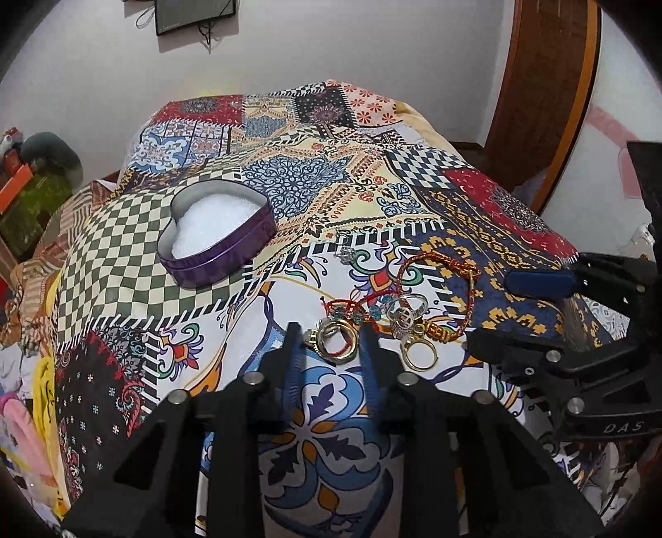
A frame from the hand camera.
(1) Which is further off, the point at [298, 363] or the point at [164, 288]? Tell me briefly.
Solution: the point at [164, 288]
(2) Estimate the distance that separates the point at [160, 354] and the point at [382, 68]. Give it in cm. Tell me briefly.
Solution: About 166.1 centimetres.
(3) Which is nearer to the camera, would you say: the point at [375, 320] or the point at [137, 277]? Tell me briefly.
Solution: the point at [375, 320]
